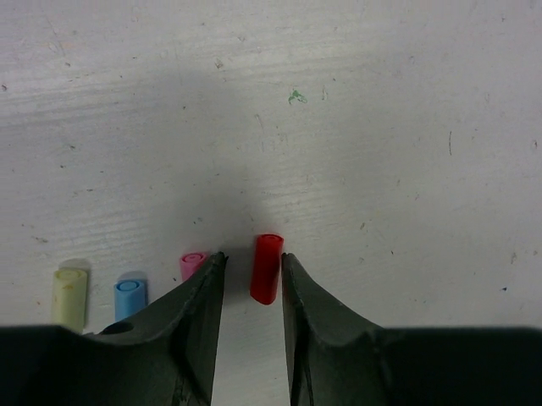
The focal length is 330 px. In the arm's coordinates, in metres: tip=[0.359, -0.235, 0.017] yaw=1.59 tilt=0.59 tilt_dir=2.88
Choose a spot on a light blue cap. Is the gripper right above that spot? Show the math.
Light blue cap: pixel (130, 291)
Going straight down, the gripper lands at: (257, 259)
Gap right in the image ≈ -0.054 m
Gap up in the image ≈ -0.010 m
Image right, in the arm's axes = (cos(yaw), sin(yaw)) = (cos(1.59), sin(1.59)) = (-0.019, 1.000)
Image up, in the arm's axes = (-sin(yaw), cos(yaw)) = (-1.000, -0.019)
Move = gap right · image right + gap up · image up = -0.054 · (-0.019, 1.000) + (-0.010) · (-1.000, -0.019) = (0.011, -0.054) m
New position = tip + move = (0.359, -0.235) + (0.011, -0.054) = (0.370, -0.289) m
Distance to move = √(0.011² + (-0.054)²) = 0.055 m
Lined up (within 0.02 m)? 0.055 ≥ 0.02, so no
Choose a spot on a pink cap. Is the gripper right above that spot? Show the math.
Pink cap: pixel (190, 261)
Going straight down, the gripper lands at: (257, 259)
Gap right in the image ≈ -0.029 m
Gap up in the image ≈ 0.001 m
Image right, in the arm's axes = (cos(yaw), sin(yaw)) = (cos(1.59), sin(1.59)) = (-0.019, 1.000)
Image up, in the arm's axes = (-sin(yaw), cos(yaw)) = (-1.000, -0.019)
Move = gap right · image right + gap up · image up = -0.029 · (-0.019, 1.000) + 0.001 · (-1.000, -0.019) = (0.000, -0.029) m
New position = tip + move = (0.359, -0.235) + (0.000, -0.029) = (0.359, -0.264) m
Distance to move = √(0.000² + (-0.029)²) = 0.029 m
Lined up (within 0.02 m)? 0.029 ≥ 0.02, so no
